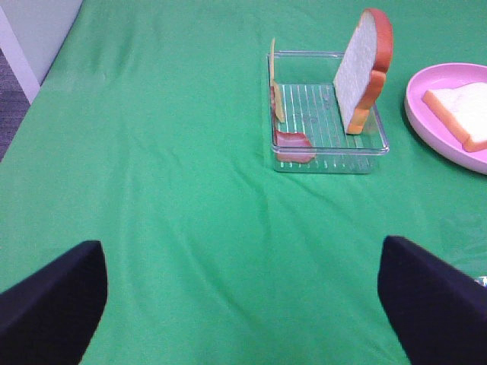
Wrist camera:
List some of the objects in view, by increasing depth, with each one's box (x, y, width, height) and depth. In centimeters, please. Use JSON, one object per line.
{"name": "bread slice", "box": [333, 8, 60, 126], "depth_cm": 46.3}
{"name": "pink plate", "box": [405, 63, 82, 111], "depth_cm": 48.1}
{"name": "bread slice", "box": [422, 82, 65, 70], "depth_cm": 49.6}
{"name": "wire dish rack", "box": [269, 51, 120, 122], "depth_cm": 57.4}

